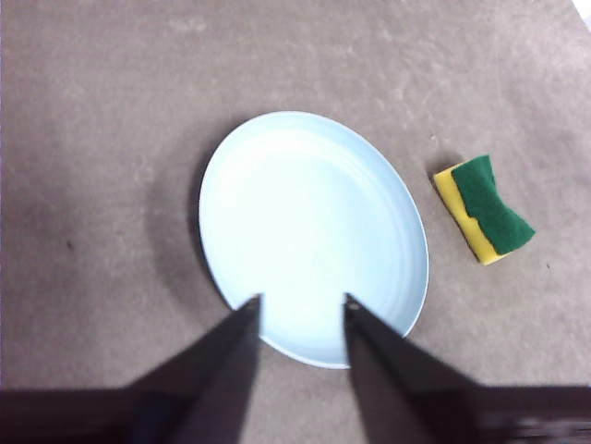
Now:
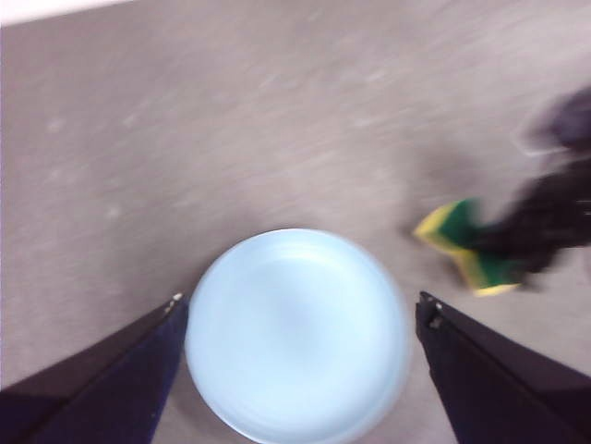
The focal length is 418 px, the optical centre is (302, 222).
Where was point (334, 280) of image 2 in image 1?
[339, 180]
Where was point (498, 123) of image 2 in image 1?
[500, 94]
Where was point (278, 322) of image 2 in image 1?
[273, 202]
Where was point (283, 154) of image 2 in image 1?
[302, 29]
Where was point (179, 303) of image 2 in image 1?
on the gripper
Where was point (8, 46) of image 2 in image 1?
out of view
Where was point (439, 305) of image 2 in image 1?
on the gripper
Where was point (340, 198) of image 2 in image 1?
[354, 100]
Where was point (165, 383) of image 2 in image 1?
on the gripper
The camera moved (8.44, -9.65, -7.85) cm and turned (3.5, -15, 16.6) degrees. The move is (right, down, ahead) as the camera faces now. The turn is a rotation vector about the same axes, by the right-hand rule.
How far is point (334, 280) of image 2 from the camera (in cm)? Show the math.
In image 1: (339, 180)
Lens distortion: small
With the camera's turn undone = (339, 180) rotated by (-3.5, 15, -16.6) degrees = (442, 178)
Disparity in x = 442 - 334 = 108 px
Pixels from centre = 442 - 302 = 140 px
Depth = (focal length * move right - pixels from centre * move ahead) / disparity = (418 * 8.44 - 140 * (-7.85)) / 108 = (3527.92 - (-1099)) / 108 = 4626.92 / 108 = 42.8 cm
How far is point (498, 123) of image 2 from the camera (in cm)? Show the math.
In image 1: (500, 94)
Lens distortion: small
With the camera's turn undone = (500, 94) rotated by (-3.5, 15, -16.6) degrees = (596, 27)
Disparity in x = 596 - 498 = 98 px
Pixels from centre = 596 - 302 = 294 px
Depth = (focal length * move right - pixels from centre * move ahead) / disparity = (418 * 8.44 - 294 * (-7.85)) / 98 = (3527.92 - (-2307.9)) / 98 = 5835.82 / 98 = 59.5 cm
